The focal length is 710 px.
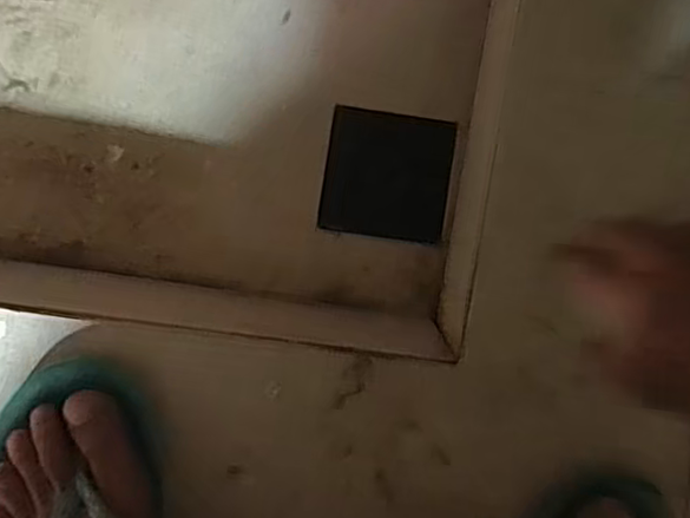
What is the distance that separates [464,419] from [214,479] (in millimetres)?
164

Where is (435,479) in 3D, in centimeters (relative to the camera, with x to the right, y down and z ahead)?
(6.1, 14.1, 48.2)

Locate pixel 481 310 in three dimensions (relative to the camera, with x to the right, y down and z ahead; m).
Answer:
(0.092, 0.032, 0.472)

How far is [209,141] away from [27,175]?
0.141 meters

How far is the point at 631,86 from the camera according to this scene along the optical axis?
44.9cm

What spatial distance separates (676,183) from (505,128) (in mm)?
119

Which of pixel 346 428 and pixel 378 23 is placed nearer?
pixel 346 428

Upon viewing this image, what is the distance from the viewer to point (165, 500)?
466mm

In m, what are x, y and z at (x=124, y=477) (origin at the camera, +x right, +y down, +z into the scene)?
(-0.129, 0.126, 0.448)

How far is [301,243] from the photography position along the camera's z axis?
0.583m

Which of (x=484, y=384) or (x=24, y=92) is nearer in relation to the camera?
(x=484, y=384)

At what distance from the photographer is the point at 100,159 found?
0.564m

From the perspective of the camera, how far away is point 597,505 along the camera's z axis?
472 mm

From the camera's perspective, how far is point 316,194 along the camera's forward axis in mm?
575

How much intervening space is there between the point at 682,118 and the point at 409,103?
0.686 feet

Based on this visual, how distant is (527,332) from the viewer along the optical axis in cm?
47.3

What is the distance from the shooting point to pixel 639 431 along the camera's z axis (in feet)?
1.551

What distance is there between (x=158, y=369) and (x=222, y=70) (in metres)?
0.236

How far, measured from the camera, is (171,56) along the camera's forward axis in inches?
21.69

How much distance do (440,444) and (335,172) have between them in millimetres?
224

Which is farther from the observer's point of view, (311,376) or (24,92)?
(24,92)
